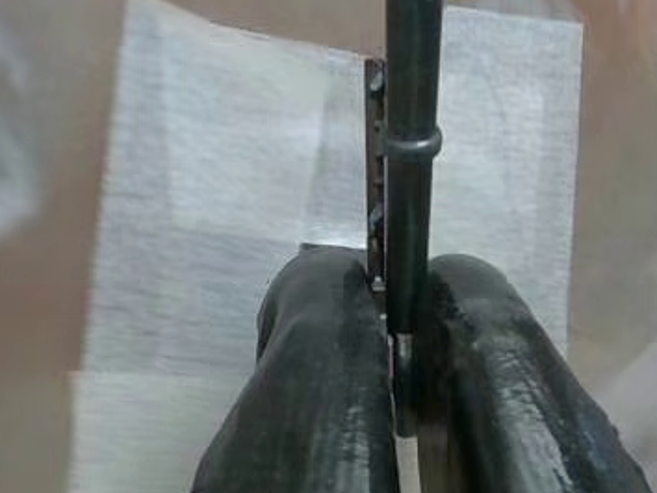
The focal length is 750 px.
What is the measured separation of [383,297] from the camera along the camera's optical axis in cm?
9.6

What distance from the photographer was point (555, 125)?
0.142 m

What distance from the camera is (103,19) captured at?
0.114 m

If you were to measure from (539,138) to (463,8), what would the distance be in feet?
0.093

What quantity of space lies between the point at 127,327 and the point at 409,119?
6.5cm

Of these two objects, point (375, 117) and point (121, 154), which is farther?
point (121, 154)

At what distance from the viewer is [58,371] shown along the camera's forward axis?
0.120 metres

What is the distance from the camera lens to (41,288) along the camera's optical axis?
0.384 feet

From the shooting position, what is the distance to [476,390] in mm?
66

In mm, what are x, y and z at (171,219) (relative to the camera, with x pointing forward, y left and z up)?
(121, 25, 4)

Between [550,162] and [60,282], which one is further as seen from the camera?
[550,162]

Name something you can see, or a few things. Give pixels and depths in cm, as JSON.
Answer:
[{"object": "thin dark key", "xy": [411, 125], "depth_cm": 7.9}]

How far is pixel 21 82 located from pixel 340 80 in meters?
0.051

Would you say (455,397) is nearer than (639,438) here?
Yes

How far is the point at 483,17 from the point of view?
0.134 meters

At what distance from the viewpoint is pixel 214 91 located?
12.1 cm

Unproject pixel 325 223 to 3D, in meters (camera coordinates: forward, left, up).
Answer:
(0.130, 0.000, 0.004)
